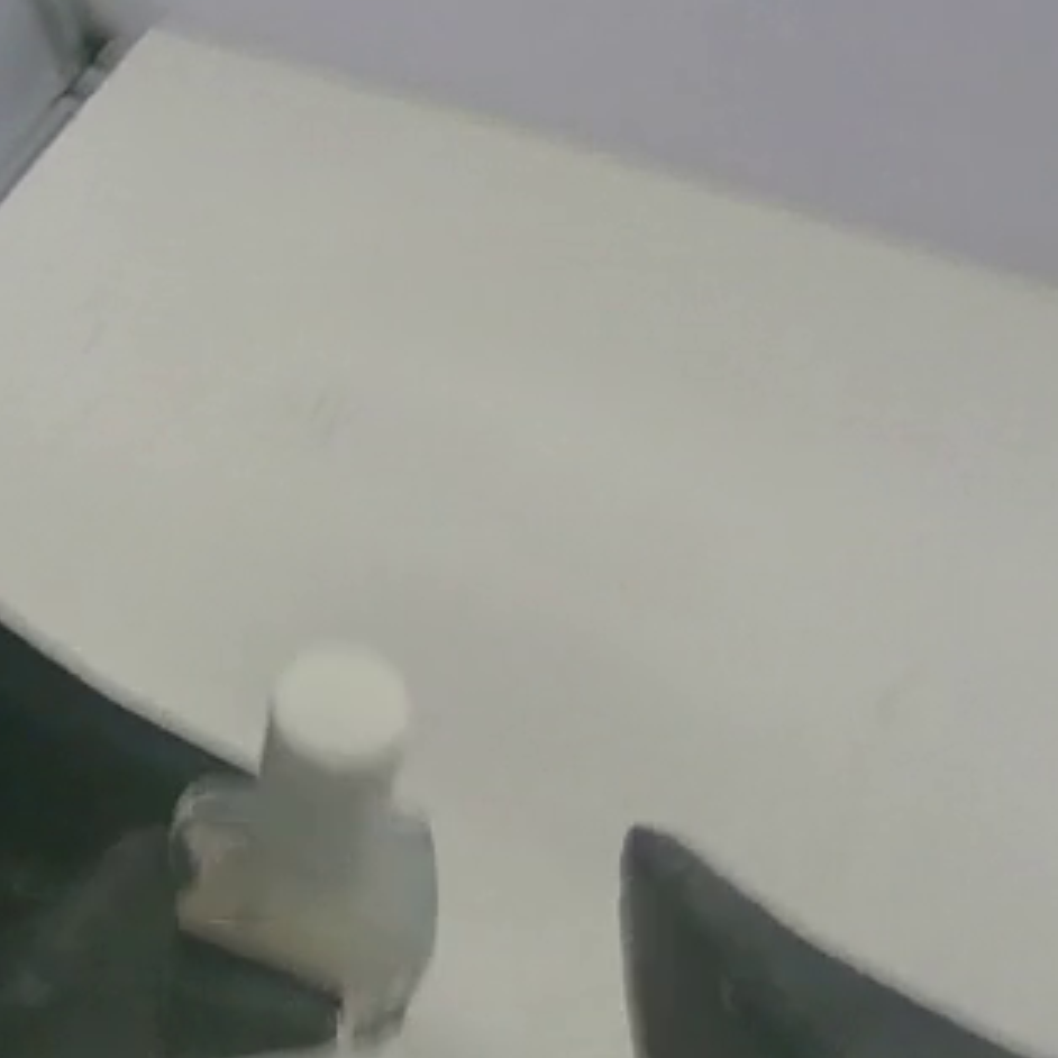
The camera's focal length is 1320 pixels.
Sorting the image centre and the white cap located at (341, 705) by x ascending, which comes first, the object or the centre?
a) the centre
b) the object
b
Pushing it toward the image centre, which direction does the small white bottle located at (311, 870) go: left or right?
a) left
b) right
b
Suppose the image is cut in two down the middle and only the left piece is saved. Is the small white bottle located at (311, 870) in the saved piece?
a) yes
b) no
a
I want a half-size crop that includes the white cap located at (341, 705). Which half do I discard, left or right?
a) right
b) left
a
